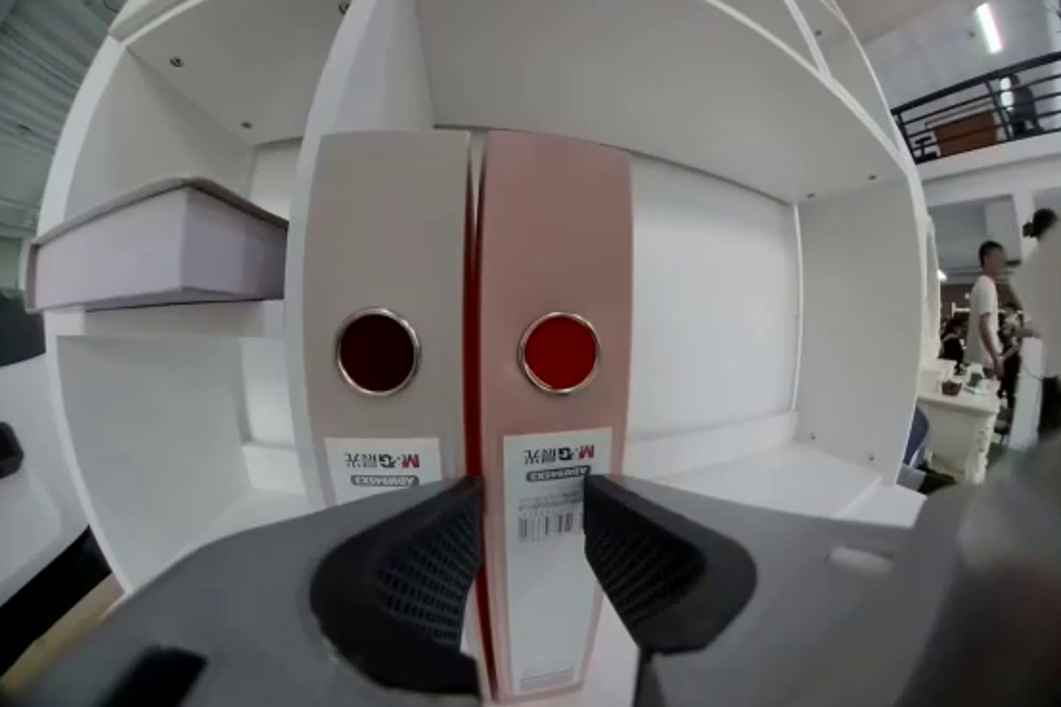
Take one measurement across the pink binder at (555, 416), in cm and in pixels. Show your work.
Real span ≈ 5.9 cm
Opposite edges: (481, 416), (625, 416)
Span in the image = 625 - 481 = 144 px
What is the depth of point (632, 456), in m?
0.387
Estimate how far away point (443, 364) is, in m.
0.094
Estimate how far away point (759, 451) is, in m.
0.441
